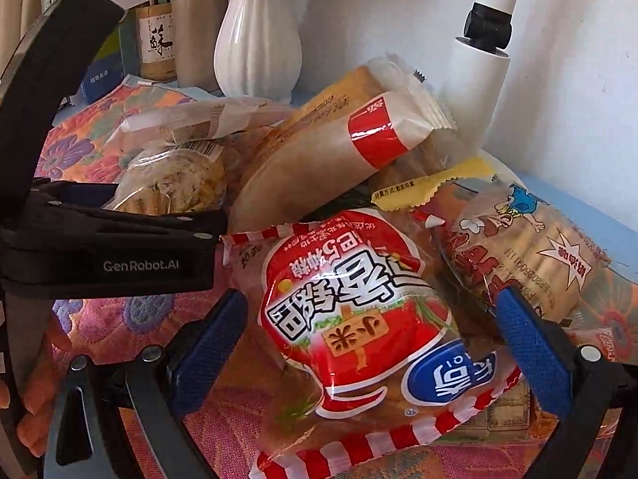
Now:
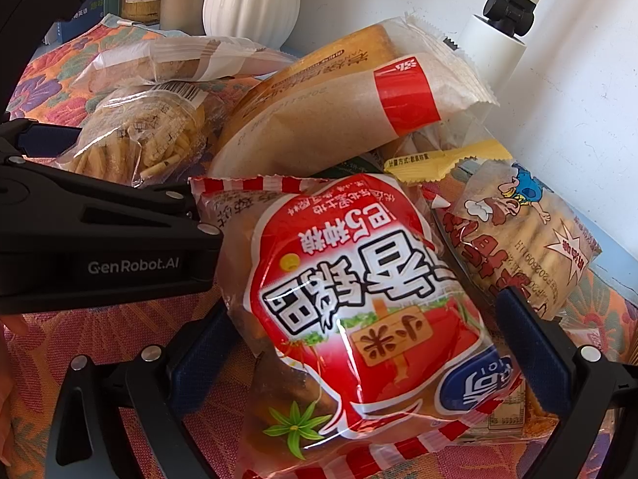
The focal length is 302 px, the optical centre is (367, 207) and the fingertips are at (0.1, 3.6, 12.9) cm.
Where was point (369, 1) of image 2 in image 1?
[364, 38]
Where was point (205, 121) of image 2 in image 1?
[224, 171]
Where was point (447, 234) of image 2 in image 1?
[443, 248]
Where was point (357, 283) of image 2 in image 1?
[331, 295]
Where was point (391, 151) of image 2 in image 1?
[379, 183]
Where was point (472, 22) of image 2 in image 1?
[453, 45]
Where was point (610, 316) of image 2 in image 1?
[633, 313]
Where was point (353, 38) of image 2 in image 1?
[342, 83]
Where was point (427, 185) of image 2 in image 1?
[419, 209]
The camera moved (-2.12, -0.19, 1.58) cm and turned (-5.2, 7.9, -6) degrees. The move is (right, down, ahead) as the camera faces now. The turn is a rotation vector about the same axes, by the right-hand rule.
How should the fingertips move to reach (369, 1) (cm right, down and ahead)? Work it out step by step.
Match in image 1: (364, 38)
Lens distortion: too large to triangulate
Depth by eye ≈ 24.2 cm
Right of the camera ≈ 0.2 cm
Down from the camera ≈ -19.9 cm
Offset = (right, down, depth) - fingertips = (0.2, -19.9, 24.2) - (0.1, 3.6, 12.9) = (0.1, -23.5, 11.3) cm
Would closing now pinch that exact spot? no
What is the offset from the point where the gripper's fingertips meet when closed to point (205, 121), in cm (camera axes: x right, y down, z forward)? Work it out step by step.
Match in image 1: (224, 171)
Lens distortion: too large to triangulate
Depth by eye ≈ 13.0 cm
Right of the camera ≈ -8.0 cm
Down from the camera ≈ -4.3 cm
Offset = (right, down, depth) - fingertips = (-8.0, -4.3, 13.0) - (0.1, 3.6, 12.9) = (-8.1, -7.9, 0.1) cm
Would closing now pinch that exact spot? no
